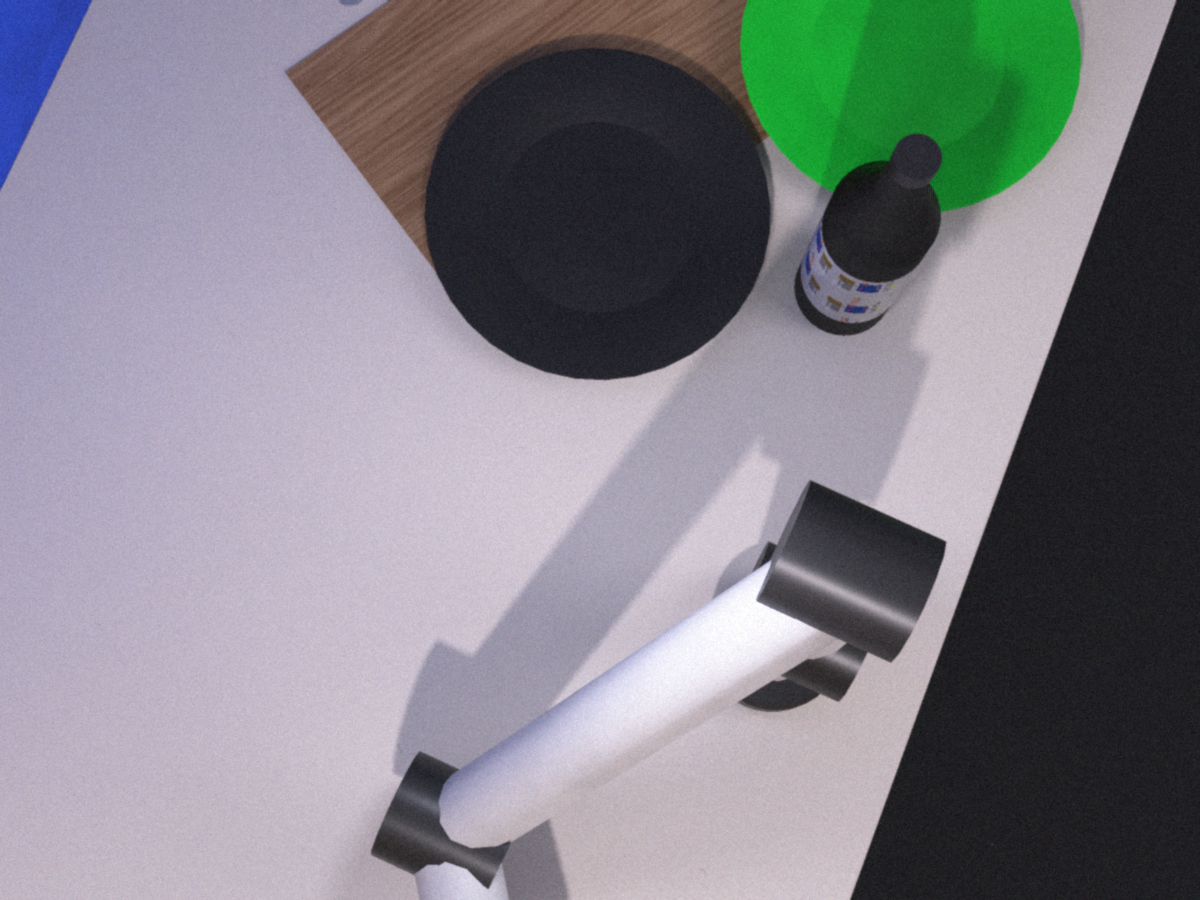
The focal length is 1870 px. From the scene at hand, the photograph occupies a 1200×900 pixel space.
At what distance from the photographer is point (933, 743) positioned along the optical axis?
7.475 ft

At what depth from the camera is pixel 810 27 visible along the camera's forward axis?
147.7 cm

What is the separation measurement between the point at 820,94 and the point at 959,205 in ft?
0.463

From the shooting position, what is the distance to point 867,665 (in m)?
1.393

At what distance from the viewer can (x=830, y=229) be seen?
126.5cm

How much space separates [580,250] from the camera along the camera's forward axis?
1440 mm

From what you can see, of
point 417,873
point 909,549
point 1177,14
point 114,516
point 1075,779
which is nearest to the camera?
point 909,549

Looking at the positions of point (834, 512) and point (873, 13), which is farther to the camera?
point (873, 13)

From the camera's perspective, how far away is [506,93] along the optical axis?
57.13 inches

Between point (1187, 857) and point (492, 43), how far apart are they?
1383 millimetres

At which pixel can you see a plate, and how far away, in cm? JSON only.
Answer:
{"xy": [597, 214], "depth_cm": 144.5}

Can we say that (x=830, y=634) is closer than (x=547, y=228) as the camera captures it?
Yes

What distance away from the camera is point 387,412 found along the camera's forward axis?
4.656 ft

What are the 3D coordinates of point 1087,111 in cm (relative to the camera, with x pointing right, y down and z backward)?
(38.5, -26.7, -147.7)

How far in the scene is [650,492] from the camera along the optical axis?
1.413 metres

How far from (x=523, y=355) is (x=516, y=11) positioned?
0.929ft

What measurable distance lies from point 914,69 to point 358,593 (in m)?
0.595

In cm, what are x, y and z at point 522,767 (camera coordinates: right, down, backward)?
(-4.9, 20.3, -119.5)
